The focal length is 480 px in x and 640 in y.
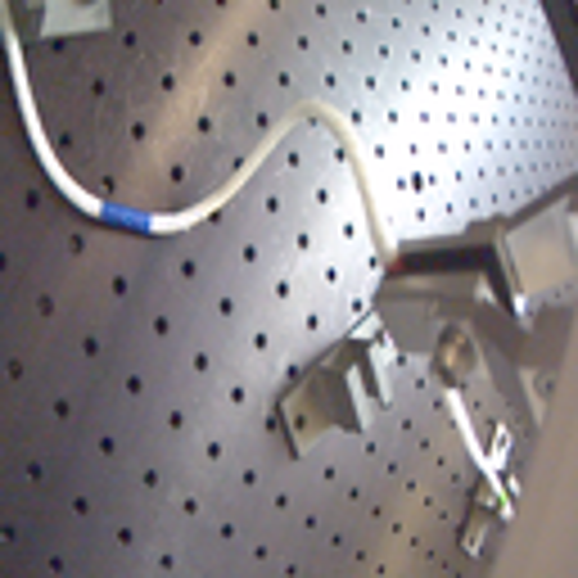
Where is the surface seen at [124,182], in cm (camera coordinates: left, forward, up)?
(7.8, 20.7, 3.8)

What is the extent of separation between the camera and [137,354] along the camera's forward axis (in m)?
0.21

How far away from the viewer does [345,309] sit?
0.934 feet

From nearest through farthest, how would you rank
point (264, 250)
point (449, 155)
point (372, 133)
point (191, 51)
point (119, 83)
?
1. point (119, 83)
2. point (191, 51)
3. point (264, 250)
4. point (372, 133)
5. point (449, 155)

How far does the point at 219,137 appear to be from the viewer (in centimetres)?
23.5

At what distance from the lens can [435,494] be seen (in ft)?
1.11

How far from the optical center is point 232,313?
0.788 feet

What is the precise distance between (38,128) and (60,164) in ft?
0.06

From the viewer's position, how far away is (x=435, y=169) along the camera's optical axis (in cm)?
33.7

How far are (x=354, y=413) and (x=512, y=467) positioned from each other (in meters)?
0.24

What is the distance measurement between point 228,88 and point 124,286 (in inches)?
3.68

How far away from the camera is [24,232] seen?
18.0 cm

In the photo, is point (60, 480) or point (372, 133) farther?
point (372, 133)

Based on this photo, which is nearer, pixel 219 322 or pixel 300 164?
pixel 219 322

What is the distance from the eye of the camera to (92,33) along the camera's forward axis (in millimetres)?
195

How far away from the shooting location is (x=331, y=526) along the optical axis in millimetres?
279

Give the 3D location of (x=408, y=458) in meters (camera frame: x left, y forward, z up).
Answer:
(-0.081, 0.320, -0.088)

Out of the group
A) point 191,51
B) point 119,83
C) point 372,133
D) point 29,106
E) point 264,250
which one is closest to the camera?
point 29,106

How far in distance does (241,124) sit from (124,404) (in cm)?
12.2

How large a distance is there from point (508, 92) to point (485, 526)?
0.30m

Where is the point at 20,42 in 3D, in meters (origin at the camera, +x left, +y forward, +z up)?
(0.119, 0.174, 0.082)

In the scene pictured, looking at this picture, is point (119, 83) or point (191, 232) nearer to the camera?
point (119, 83)

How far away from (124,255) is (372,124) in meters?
0.17
